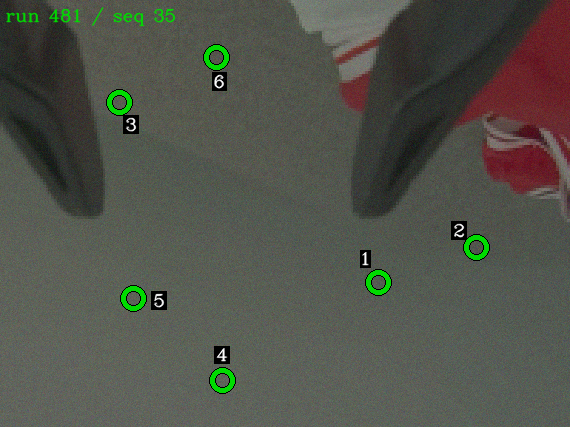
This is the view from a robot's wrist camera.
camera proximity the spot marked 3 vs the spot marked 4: the spot marked 3
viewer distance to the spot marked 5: 0.700 metres
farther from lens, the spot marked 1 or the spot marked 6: the spot marked 1
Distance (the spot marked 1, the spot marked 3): 0.434 metres
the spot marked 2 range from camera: 0.488 metres
